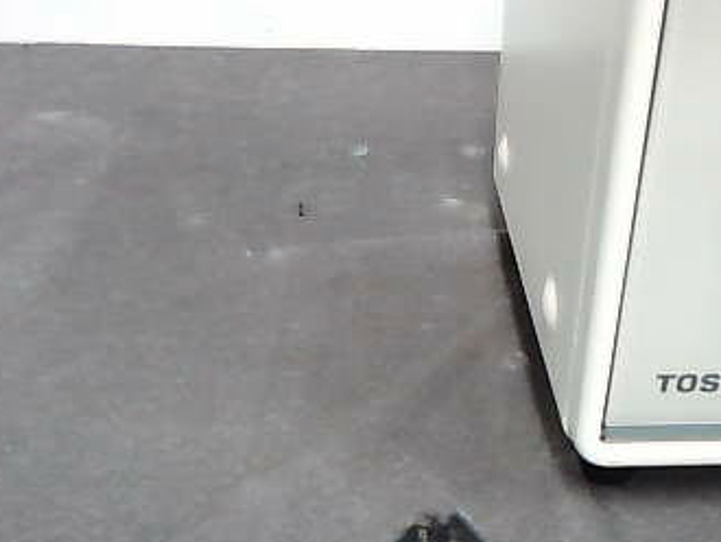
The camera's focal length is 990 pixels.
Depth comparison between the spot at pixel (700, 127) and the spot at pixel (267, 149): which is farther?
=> the spot at pixel (267, 149)
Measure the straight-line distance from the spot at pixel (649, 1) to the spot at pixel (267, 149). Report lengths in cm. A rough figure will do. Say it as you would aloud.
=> thirty-six centimetres
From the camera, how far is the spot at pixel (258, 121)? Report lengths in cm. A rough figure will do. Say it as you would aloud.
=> sixty centimetres
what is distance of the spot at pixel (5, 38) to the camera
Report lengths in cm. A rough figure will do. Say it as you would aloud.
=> seventy-four centimetres
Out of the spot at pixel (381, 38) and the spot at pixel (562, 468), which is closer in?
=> the spot at pixel (562, 468)
